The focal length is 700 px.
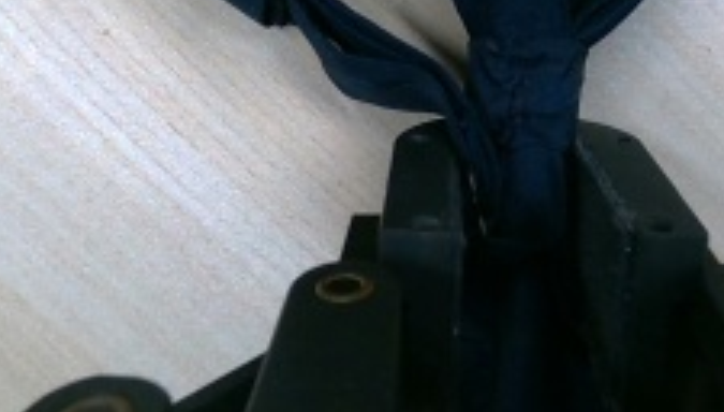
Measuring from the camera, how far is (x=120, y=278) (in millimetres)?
117

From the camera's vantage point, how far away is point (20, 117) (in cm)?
11.5

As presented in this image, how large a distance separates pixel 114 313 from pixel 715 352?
90 millimetres

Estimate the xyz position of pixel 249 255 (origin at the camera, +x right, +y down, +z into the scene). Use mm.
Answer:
(-17, 8, 115)

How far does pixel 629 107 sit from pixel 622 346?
48mm

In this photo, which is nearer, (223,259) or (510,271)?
(510,271)

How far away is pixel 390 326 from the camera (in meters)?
0.066

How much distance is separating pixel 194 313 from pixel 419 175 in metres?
0.051

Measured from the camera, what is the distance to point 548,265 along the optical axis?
87mm

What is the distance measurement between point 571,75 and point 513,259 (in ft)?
0.079

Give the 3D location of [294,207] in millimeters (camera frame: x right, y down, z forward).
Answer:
(-10, 0, 113)

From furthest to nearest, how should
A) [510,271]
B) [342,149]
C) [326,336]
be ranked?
[342,149] → [510,271] → [326,336]

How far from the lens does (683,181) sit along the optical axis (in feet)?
0.352

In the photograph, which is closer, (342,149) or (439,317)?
(439,317)

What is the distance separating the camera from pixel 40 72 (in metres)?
0.114

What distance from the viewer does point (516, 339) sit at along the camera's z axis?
0.086m

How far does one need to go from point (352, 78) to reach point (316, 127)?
0.076 feet

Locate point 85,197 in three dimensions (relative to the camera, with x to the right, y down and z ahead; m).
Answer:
(-0.043, -0.002, 0.116)

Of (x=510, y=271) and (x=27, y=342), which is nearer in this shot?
(x=510, y=271)

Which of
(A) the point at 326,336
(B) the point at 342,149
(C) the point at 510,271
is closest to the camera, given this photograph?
(A) the point at 326,336

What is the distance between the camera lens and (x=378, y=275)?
7.4 centimetres

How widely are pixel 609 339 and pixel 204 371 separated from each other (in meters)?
0.068

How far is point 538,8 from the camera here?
3.15 inches
